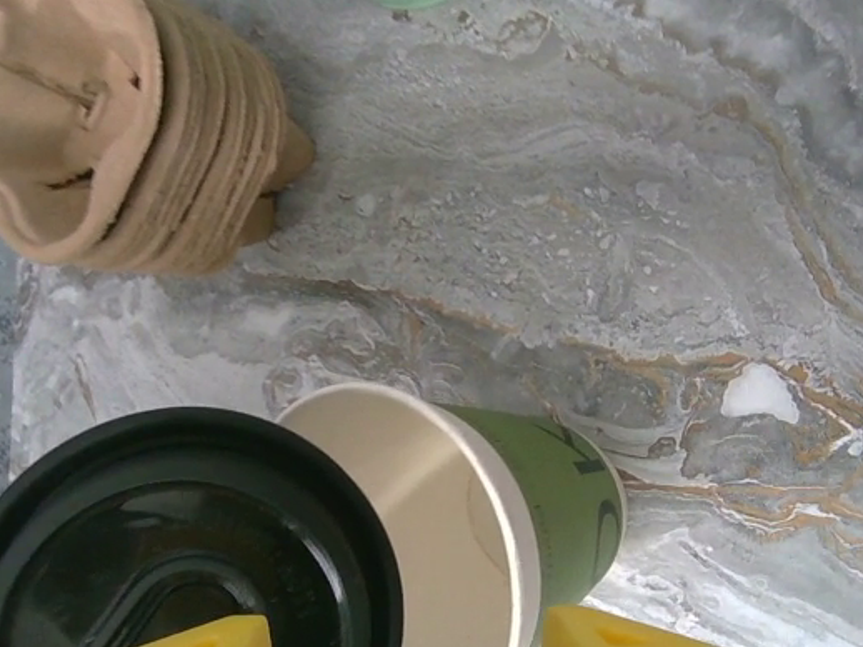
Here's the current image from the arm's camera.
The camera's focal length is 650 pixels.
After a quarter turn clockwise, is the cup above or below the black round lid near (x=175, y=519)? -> below
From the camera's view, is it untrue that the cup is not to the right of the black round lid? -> yes
